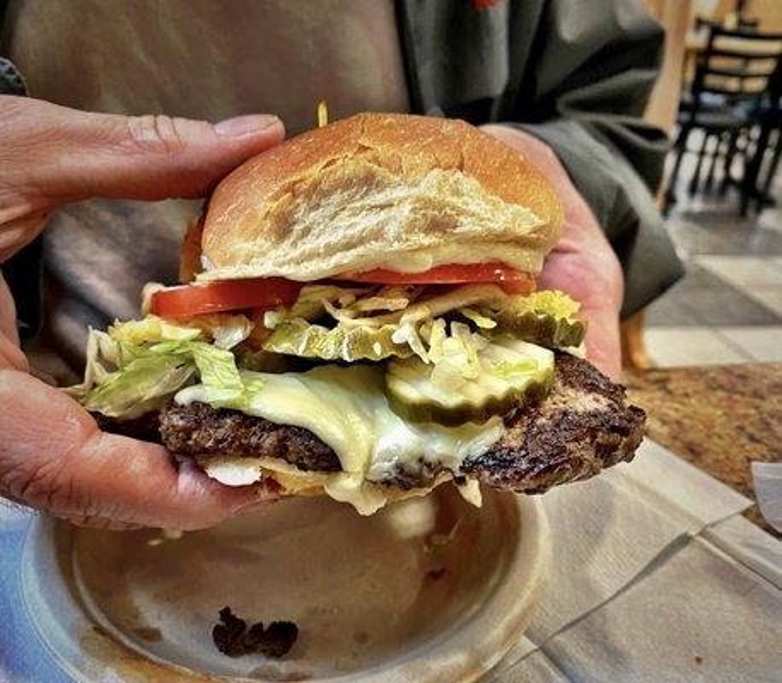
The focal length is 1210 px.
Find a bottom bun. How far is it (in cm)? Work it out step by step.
Location: (306, 480)
Edges: (197, 460), (477, 497)
Size in the image = sqrt((477 - 197)**2 + (497 - 460)**2) = 282 px
Physical size ~ 8.0 cm
Distance from the camera = focal length * physical size / size in the image = 1210 * 8.0 / 282 = 34.3 cm
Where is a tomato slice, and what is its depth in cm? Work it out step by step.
Location: (451, 277)
Edges: (338, 275), (533, 279)
Size in the image = sqrt((533 - 338)**2 + (279 - 275)**2) = 195 px
Physical size ~ 5.8 cm
Distance from the camera = focal length * physical size / size in the image = 1210 * 5.8 / 195 = 36.0 cm
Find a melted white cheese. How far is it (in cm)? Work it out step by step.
Location: (354, 427)
Edges: (183, 390), (484, 451)
Size in the image = sqrt((484 - 183)**2 + (451 - 390)**2) = 307 px
Physical size ~ 8.6 cm
Distance from the camera = focal length * physical size / size in the image = 1210 * 8.6 / 307 = 33.9 cm
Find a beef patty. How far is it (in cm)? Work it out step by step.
Location: (509, 463)
Edges: (164, 443), (642, 432)
Size in the image = sqrt((642 - 164)**2 + (443 - 432)**2) = 478 px
Physical size ~ 13.4 cm
Distance from the camera = focal length * physical size / size in the image = 1210 * 13.4 / 478 = 33.9 cm
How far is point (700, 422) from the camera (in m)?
0.463
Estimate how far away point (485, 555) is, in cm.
37.1
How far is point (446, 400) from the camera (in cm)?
32.9
